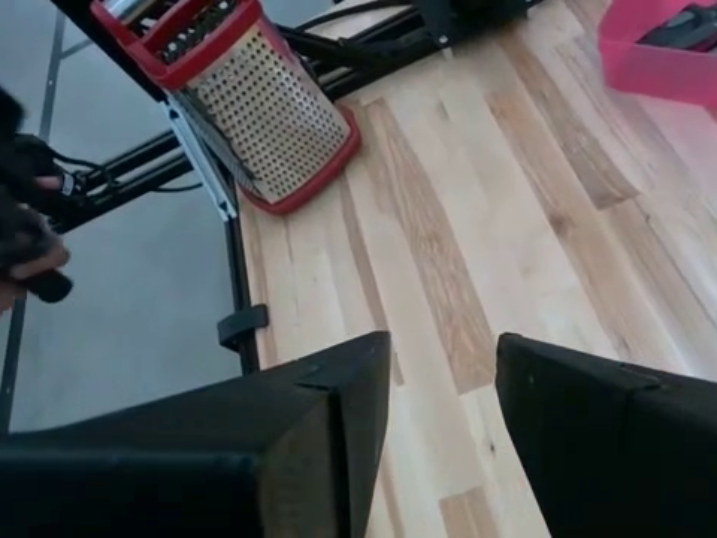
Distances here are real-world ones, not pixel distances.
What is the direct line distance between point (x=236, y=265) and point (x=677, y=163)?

0.474 metres

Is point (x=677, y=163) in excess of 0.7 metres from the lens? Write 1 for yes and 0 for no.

0

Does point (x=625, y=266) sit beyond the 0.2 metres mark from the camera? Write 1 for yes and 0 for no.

1

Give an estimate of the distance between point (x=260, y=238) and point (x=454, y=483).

0.346 metres

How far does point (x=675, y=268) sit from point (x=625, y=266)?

0.040 metres

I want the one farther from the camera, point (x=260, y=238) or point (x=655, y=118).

Point (x=260, y=238)

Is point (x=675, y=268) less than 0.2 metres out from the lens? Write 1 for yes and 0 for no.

0

